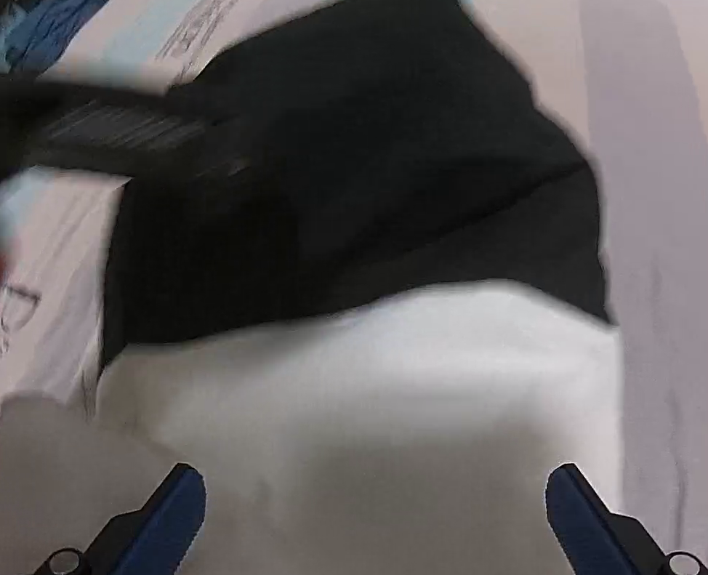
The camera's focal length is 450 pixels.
Measured from the camera, the spot at (613,150) is 35.6 centimeters away.
From the lens, the spot at (664,163) is about 34.4 centimeters away.
The offset in depth of the spot at (190,57) relative to the spot at (635,100) is 14.2 centimeters.
From the viewpoint, the spot at (138,55) is farther than the spot at (80,384) by approximately 30.0 centimeters.
Looking through the camera, the spot at (99,557) is about 6.7 centimeters away.
distance from the spot at (635,100) to the spot at (613,150) is roughly 12.1 centimeters
